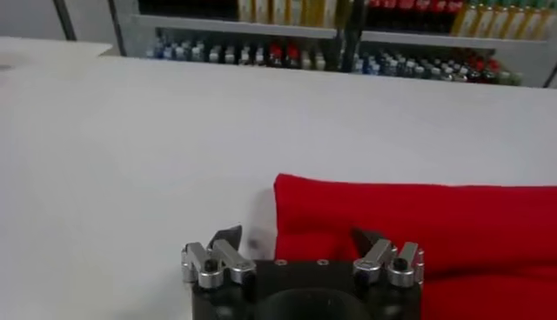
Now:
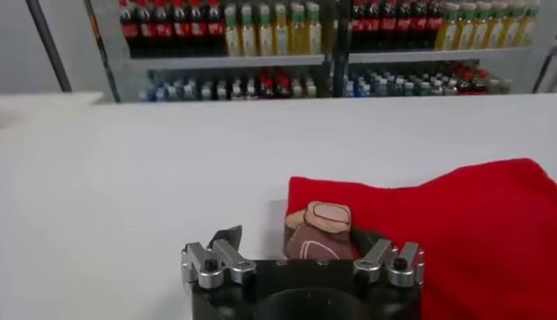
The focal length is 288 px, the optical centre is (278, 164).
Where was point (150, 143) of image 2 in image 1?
[157, 99]
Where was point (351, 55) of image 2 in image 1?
[364, 32]
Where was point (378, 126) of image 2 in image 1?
[379, 105]
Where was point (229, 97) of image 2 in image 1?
[236, 63]
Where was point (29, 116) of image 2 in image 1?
[37, 62]
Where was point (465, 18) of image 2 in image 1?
[486, 4]
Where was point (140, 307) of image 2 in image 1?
[142, 244]
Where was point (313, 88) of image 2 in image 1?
[322, 62]
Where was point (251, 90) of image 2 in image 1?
[259, 59]
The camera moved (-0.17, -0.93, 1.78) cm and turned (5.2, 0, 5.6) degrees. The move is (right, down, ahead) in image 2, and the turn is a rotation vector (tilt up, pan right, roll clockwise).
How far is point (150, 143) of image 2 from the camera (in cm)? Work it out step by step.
Same point in image 1: (157, 99)
Lens distortion: small
Corrected for the turn = (157, 99) rotated by (-5.2, 0, -5.6) degrees = (154, 138)
Parallax in y = 138 − 143 = -5 px, too small to triangulate
Estimated depth ≈ 44.3 cm
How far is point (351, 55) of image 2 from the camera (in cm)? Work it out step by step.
Same point in image 1: (364, 32)
Lens distortion: small
Corrected for the turn = (364, 32) rotated by (-5.2, 0, -5.6) degrees = (349, 55)
Parallax in x = 349 − 351 = -2 px, too small to triangulate
Estimated depth ≈ 127.6 cm
